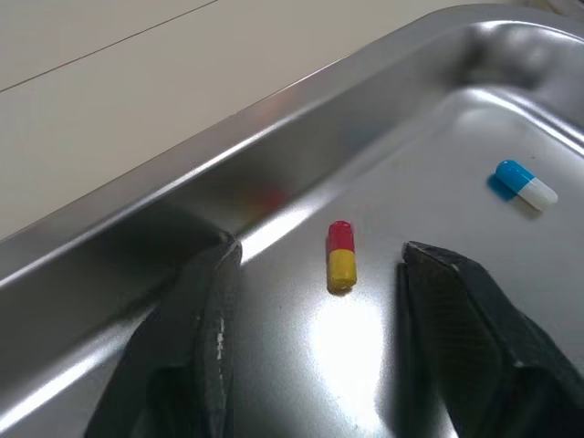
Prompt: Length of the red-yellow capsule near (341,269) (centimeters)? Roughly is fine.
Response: 2

